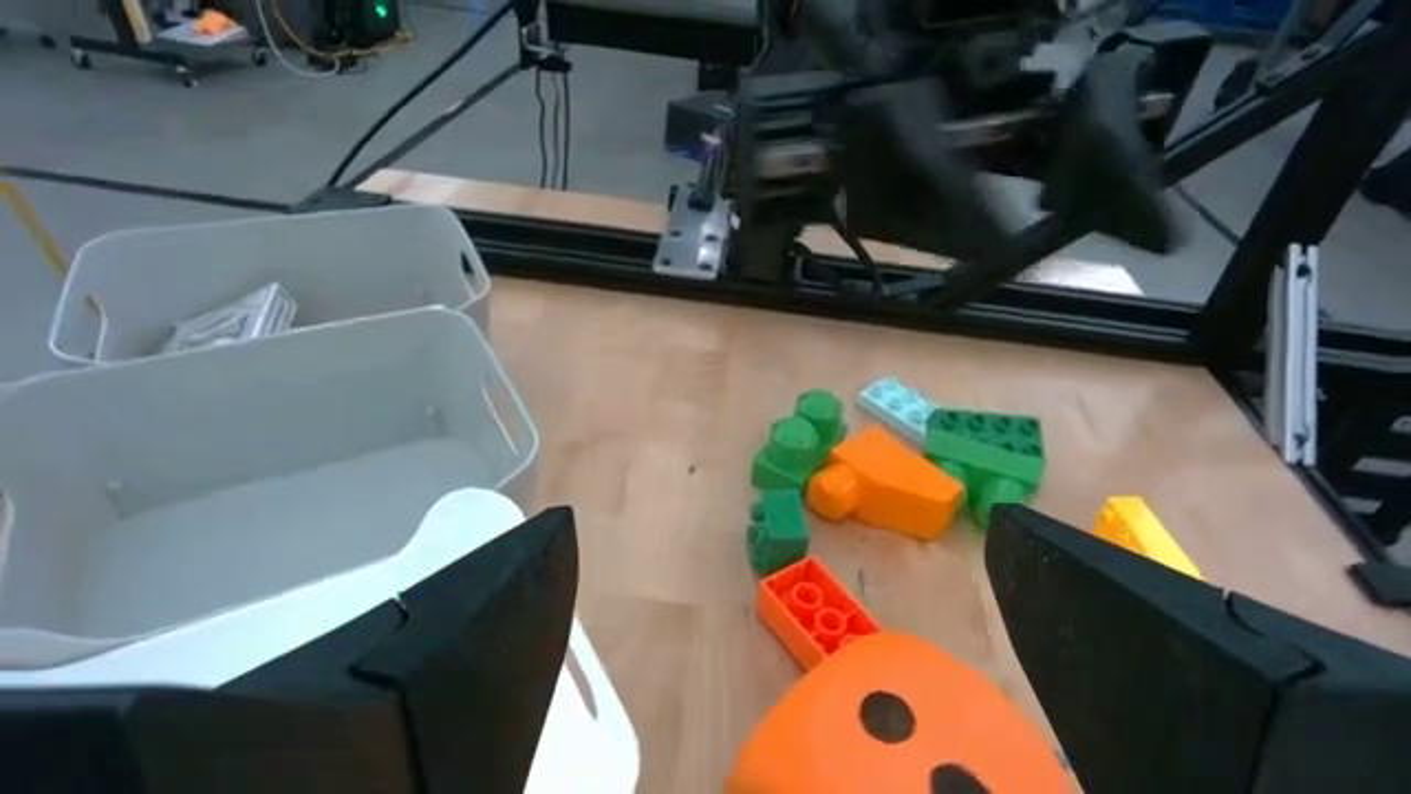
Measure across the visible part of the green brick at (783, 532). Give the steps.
True span ~ 2.7 cm
Opposite edges: (748, 532), (805, 532)
Span in pixels = 805 - 748 = 57 px
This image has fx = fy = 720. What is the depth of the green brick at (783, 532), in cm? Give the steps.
Depth = focal length * true span / span in pixels = 720 * 2.7 / 57 = 34.1 cm
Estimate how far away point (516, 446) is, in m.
0.324
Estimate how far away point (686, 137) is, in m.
3.023
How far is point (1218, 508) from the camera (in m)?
0.422
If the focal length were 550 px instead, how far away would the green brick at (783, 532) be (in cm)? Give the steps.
Depth = focal length * true span / span in pixels = 550 * 2.7 / 57 = 26.1 cm
